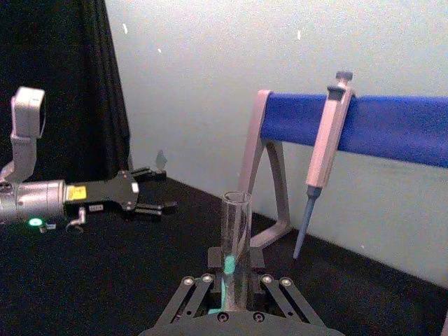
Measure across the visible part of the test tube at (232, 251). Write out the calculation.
Real span ≈ 1.5 cm
Opposite edges: (221, 251), (249, 251)
Span in pixels = 249 − 221 = 28 px
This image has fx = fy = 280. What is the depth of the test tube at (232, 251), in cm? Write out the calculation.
Depth = focal length × real span ÷ span in pixels = 280 × 1.5 ÷ 28 = 15.0 cm
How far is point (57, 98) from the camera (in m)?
0.888
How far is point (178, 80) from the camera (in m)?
0.734
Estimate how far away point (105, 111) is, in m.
0.945
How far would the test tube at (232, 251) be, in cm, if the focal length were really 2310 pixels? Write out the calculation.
Depth = focal length × real span ÷ span in pixels = 2310 × 1.5 ÷ 28 = 123.8 cm
